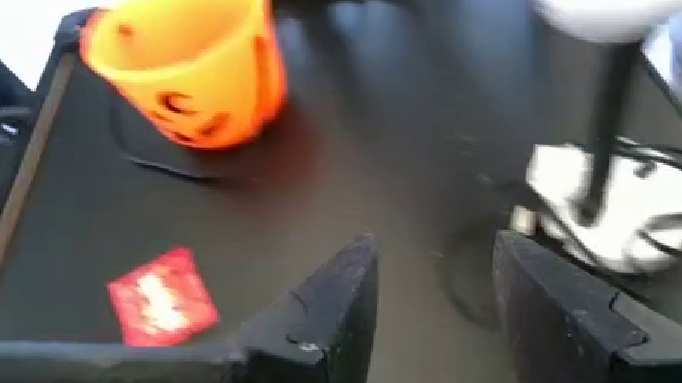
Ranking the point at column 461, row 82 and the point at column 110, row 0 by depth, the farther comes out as the point at column 110, row 0.
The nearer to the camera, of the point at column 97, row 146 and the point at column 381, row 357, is the point at column 381, row 357.
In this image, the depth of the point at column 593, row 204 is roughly 35.2 centimeters.
